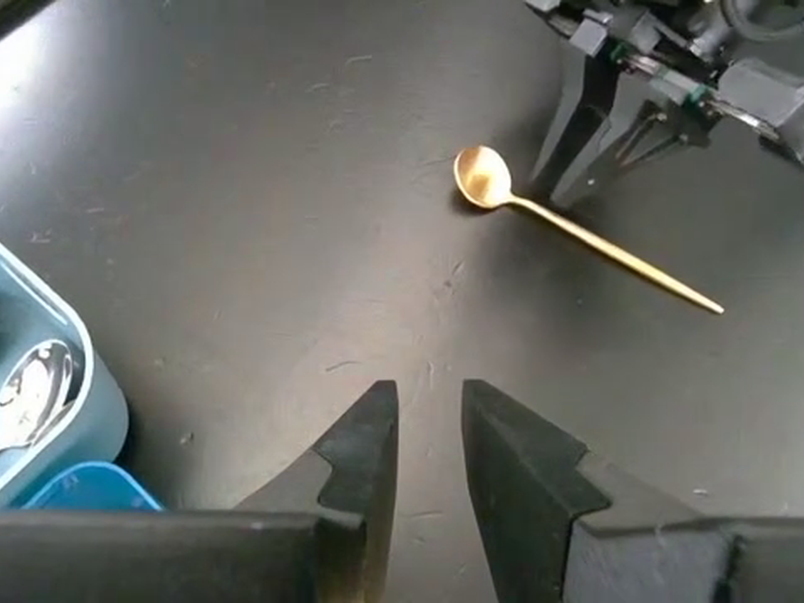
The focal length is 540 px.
Q1. Relative to the hand, does the slim gold metal spoon at pixel (572, 230) fall on the left or right?
(1) left
(2) right
A1. (2)

Q2. How far ahead of your fingertips is the slim gold metal spoon at pixel (572, 230), counting only the way the gripper faces?
(1) 12 centimeters
(2) 23 centimeters
A2. (2)

